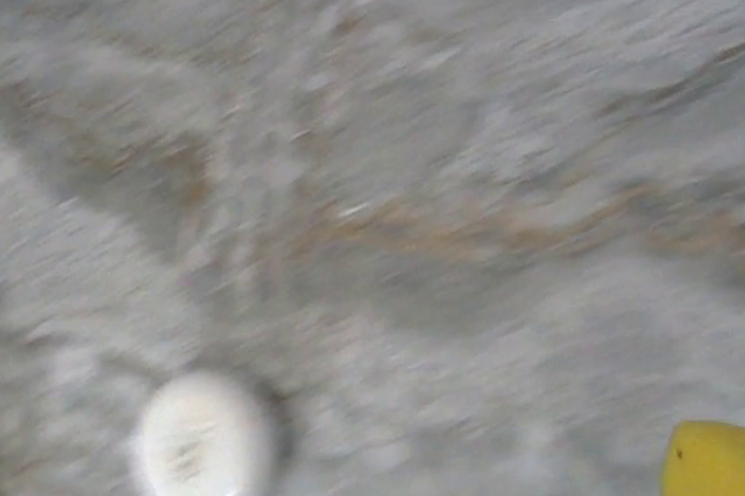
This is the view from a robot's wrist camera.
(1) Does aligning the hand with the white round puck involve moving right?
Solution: No.
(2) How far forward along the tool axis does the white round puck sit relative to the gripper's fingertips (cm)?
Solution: 9.1 centimetres.
